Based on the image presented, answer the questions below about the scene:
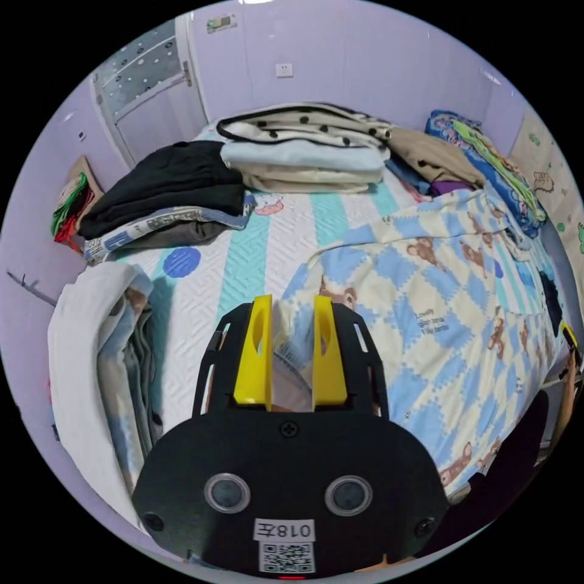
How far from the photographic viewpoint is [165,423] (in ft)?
0.749

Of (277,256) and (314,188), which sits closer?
(277,256)

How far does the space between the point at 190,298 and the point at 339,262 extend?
1.131ft

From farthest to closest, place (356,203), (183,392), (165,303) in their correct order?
(356,203)
(165,303)
(183,392)

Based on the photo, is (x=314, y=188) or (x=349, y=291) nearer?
(x=349, y=291)

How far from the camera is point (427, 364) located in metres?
0.270

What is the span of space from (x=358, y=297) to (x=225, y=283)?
0.287 metres

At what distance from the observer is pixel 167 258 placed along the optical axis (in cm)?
39.1

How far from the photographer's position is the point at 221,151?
33.3 cm

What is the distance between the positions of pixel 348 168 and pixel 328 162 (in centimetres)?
6.5

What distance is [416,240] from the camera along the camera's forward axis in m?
0.410

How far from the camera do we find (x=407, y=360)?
0.932 ft

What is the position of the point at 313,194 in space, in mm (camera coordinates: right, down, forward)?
(66, -337, 498)

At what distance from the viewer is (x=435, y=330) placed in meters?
0.307

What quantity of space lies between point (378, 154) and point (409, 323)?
51.1 cm

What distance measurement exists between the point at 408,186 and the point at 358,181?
283 mm

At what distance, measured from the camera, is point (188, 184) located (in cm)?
34.0

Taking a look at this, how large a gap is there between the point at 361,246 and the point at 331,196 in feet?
0.742

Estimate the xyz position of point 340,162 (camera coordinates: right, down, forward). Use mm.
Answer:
(138, -396, 396)

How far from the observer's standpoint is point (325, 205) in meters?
0.473

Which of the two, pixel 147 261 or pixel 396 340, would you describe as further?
pixel 147 261

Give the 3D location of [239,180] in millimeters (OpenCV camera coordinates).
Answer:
(-152, -331, 406)

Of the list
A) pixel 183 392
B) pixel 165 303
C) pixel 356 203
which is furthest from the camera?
pixel 356 203
